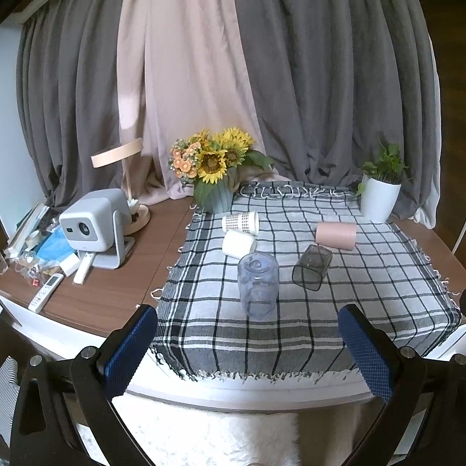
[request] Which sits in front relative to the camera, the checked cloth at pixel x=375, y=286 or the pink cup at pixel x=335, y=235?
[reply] Going with the checked cloth.
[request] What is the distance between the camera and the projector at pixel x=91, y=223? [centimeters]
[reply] About 41.8 cm from the camera.
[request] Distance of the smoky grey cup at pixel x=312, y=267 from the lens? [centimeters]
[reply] The depth is 49.3 cm.
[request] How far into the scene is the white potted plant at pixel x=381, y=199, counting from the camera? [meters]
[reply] It's roughly 0.608 m from the lens.
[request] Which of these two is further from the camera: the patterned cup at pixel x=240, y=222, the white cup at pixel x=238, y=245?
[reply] The patterned cup is deeper.
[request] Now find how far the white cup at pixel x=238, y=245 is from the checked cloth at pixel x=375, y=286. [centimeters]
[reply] Roughly 33.8 cm in a straight line.
